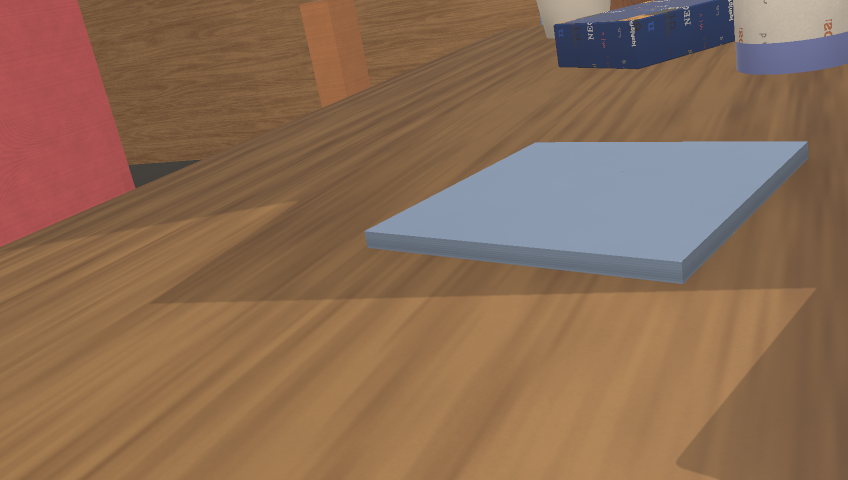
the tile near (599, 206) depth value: 22.7 cm
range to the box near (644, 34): 46.2 cm
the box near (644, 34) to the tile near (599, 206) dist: 27.1 cm
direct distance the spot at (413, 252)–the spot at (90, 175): 312.7 cm
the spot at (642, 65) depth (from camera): 46.6 cm
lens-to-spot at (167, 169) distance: 498.9 cm
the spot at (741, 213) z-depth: 20.8 cm
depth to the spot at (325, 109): 54.0 cm
